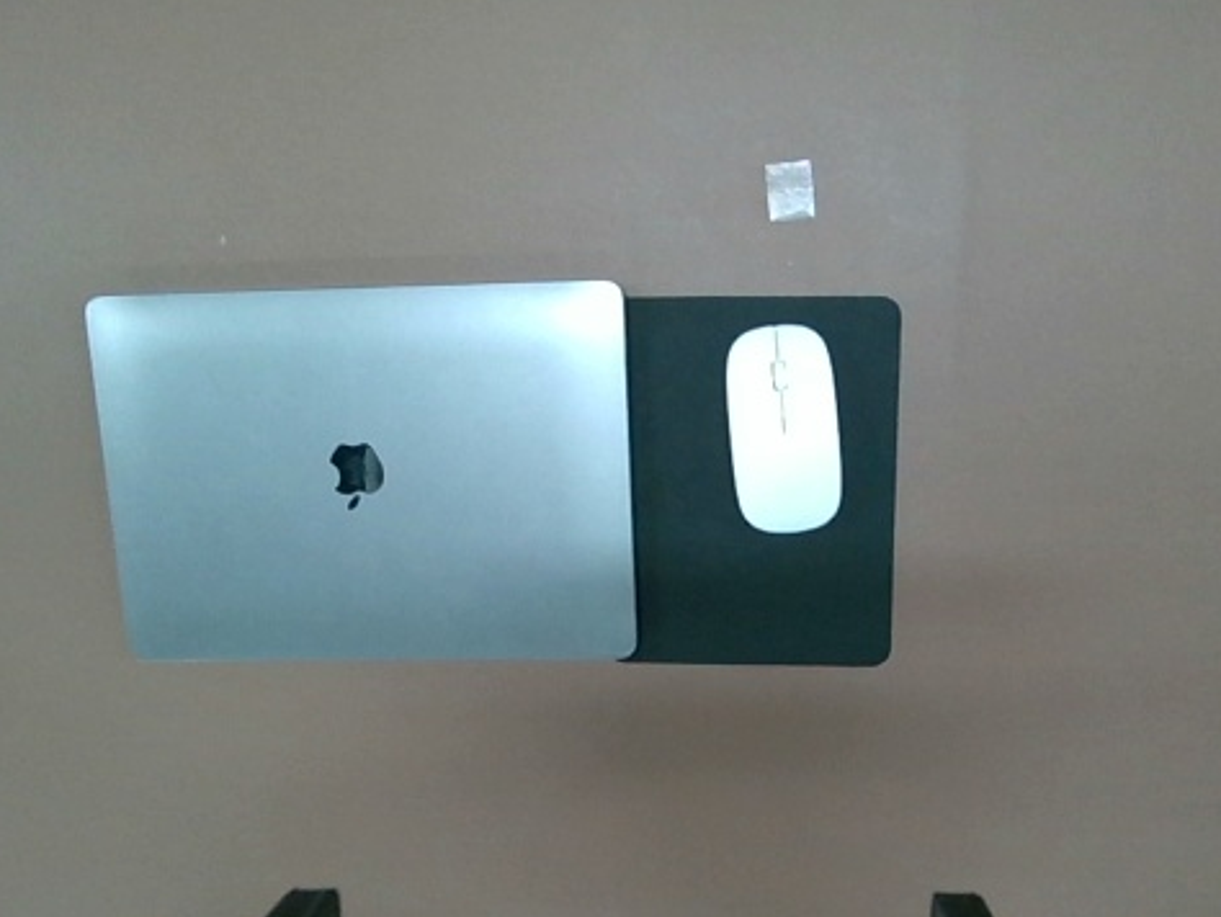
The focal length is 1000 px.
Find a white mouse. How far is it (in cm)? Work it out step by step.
Position in the image: (781, 385)
Edges: (775, 325), (792, 530)
Span in the image = √((792 − 775)² + (530 − 325)²) = 206 px
True span ≈ 11.3 cm
Depth = focal length × true span / span in the image = 1000 × 11.3 / 206 = 54.9 cm
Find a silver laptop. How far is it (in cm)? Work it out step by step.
Position in the image: (351, 470)
Edges: (108, 484), (626, 469)
Span in the image = √((626 − 108)² + (484 − 469)²) = 518 px
True span ≈ 30.0 cm
Depth = focal length × true span / span in the image = 1000 × 30.0 / 518 = 57.9 cm
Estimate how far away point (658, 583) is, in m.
0.57
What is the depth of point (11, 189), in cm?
55.1
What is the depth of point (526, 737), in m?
0.60
